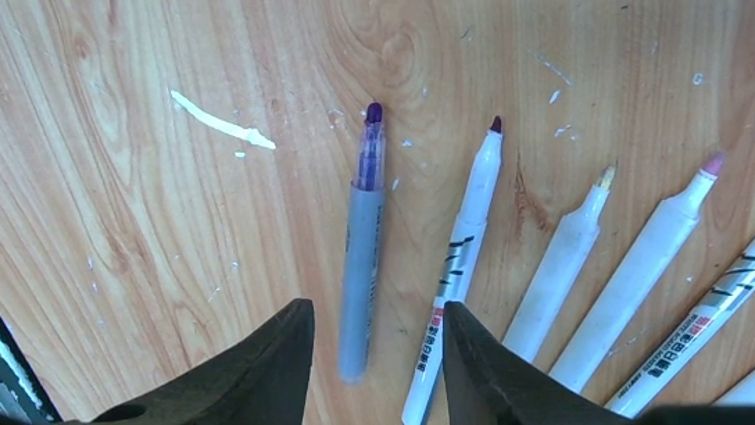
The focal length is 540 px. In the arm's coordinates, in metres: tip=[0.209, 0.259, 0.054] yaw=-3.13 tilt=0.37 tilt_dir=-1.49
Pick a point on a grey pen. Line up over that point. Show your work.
Grey pen: pixel (361, 261)
Going straight down, the gripper lands at: (383, 252)
Offset right in the picture: about -0.007 m
Offset up in the picture: about -0.002 m
Picture right, in the arm's axes = (cos(yaw), sin(yaw)) = (cos(-3.13), sin(-3.13)) = (-1.000, -0.012)
Picture up, in the arm's axes = (-sin(yaw), cos(yaw)) = (0.012, -1.000)
Move = offset right * picture right + offset up * picture up = -0.007 * (-1.000, -0.012) + (-0.002) * (0.012, -1.000) = (0.007, 0.002) m
Target = tip + move = (0.209, 0.259) + (0.007, 0.002) = (0.216, 0.261) m
Length of the move = sqrt(0.007^2 + 0.002^2) = 0.007 m
Lined up before moving (within 0.02 m)? 0.007 < 0.02, so yes
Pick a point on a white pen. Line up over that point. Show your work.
White pen: pixel (453, 288)
Going straight down, the gripper lands at: (383, 252)
Offset right in the picture: about 0.024 m
Offset up in the picture: about -0.010 m
Picture right, in the arm's axes = (cos(yaw), sin(yaw)) = (cos(-3.13), sin(-3.13)) = (-1.000, -0.012)
Picture up, in the arm's axes = (-sin(yaw), cos(yaw)) = (0.012, -1.000)
Move = offset right * picture right + offset up * picture up = 0.024 * (-1.000, -0.012) + (-0.010) * (0.012, -1.000) = (-0.024, 0.010) m
Target = tip + move = (0.209, 0.259) + (-0.024, 0.010) = (0.185, 0.269) m
Length of the move = sqrt((-0.024)^2 + 0.010^2) = 0.026 m
Lined up before moving (within 0.02 m)? 0.026 >= 0.02, so no
